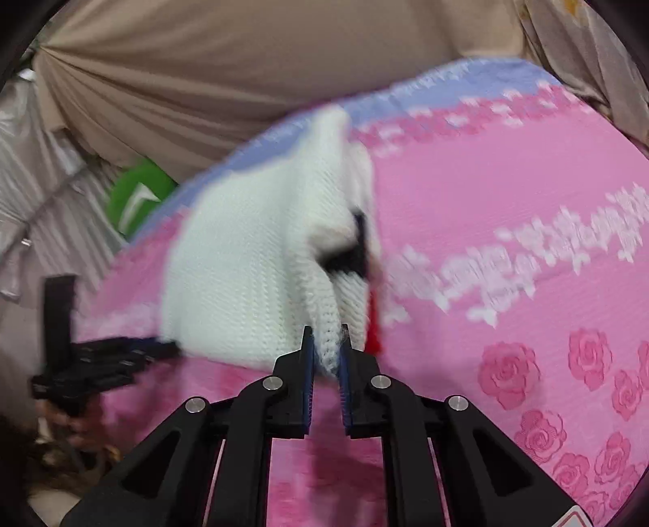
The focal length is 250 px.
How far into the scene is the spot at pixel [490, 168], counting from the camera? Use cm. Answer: ~19.9 cm
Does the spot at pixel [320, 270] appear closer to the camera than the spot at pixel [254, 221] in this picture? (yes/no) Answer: Yes
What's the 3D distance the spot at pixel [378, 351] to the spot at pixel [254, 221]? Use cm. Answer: ~14.0 cm
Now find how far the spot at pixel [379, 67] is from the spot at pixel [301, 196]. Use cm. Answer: ~54.1 cm
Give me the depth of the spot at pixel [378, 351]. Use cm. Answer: ~15.1 cm
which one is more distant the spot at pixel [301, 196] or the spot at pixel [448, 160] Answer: The spot at pixel [448, 160]
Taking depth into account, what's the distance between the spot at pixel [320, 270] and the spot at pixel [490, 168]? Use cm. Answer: ~21.0 cm
